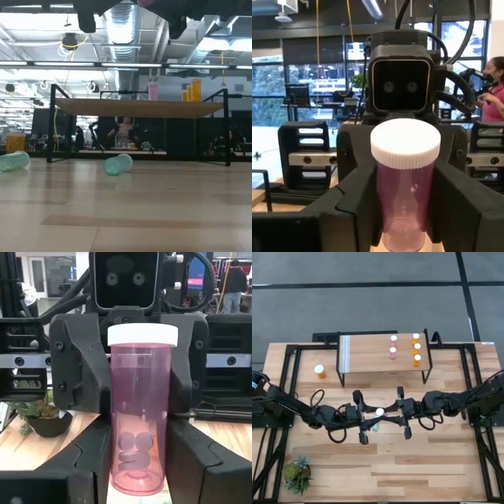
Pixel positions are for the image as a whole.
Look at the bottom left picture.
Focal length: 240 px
> Does the pink bottle at pixel (138, 417) appear closer to the camera than the spot at (212, 420) in this picture?
Yep.
> Give me the range from the camera to the spot at (1, 434).
Around 490 mm.
> Does the spot at (144, 404) appear deeper in the image than the spot at (110, 311)?
Nope.
> Estimate how far the spot at (110, 311) lies from the spot at (144, 404) in the physical scene.
They're about 100 mm apart.
> Does the camera see the spot at (99, 422) at a greater distance than the spot at (33, 464)?
Nope.
> How far away does the spot at (189, 451) sit from the point where this was shot?
The camera is 71 mm from the spot at (189, 451).
